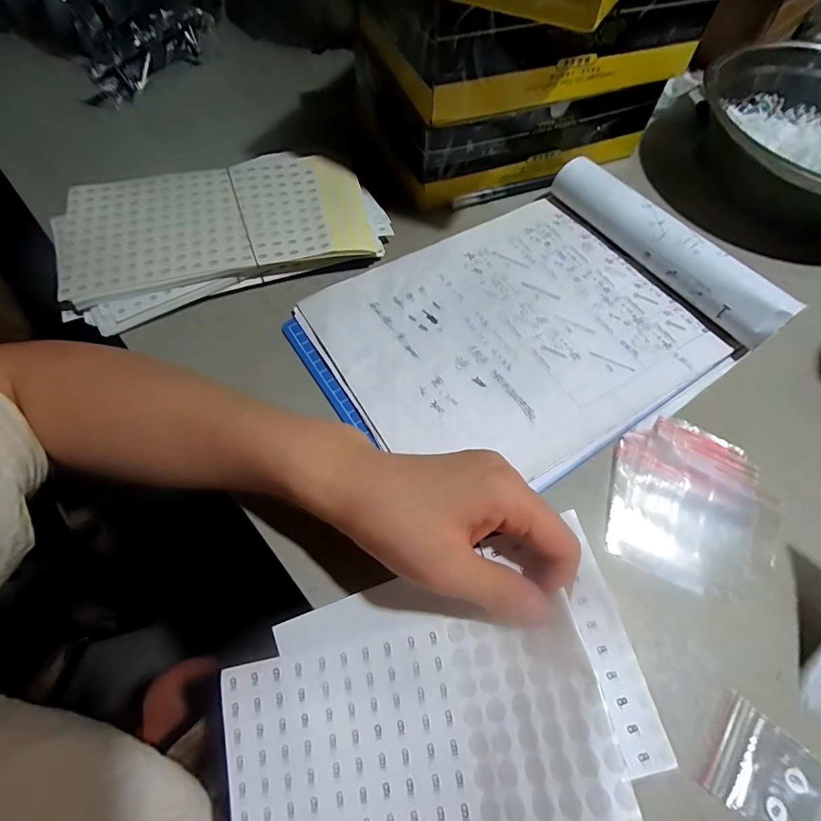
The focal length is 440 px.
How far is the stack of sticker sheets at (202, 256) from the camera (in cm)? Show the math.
Opposite edges: (57, 274), (390, 219)
True size: about 27.5 cm
Size in the image = sqrt((390 - 57)^2 + (274 - 219)^2) = 338 px
Depth = focal length * true size / size in the image = 440 * 27.5 / 338 = 35.8 cm
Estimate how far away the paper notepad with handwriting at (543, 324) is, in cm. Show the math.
Opposite edges: (286, 334), (801, 304)
True size: about 37.9 cm
Size in the image = sqrt((801 - 286)^2 + (334 - 304)^2) = 516 px
Depth = focal length * true size / size in the image = 440 * 37.9 / 516 = 32.3 cm
